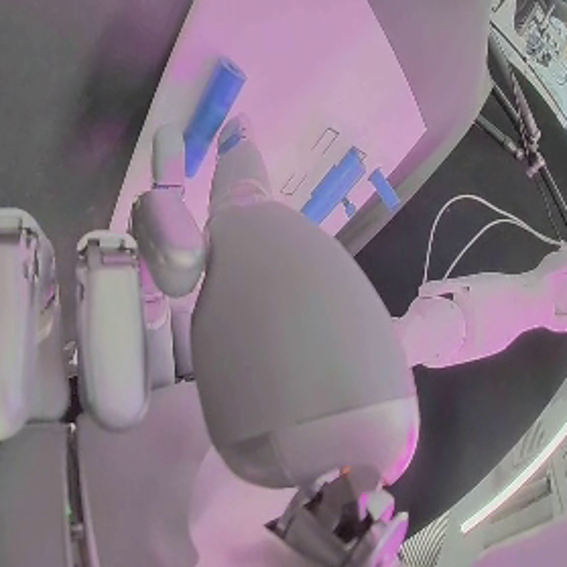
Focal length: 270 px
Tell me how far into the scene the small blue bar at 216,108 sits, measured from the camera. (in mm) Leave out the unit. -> 101
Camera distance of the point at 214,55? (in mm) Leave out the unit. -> 96
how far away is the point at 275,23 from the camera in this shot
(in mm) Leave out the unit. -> 101
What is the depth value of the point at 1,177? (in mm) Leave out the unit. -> 71
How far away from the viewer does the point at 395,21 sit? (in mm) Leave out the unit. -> 150
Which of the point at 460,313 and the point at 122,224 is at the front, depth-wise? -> point at 122,224
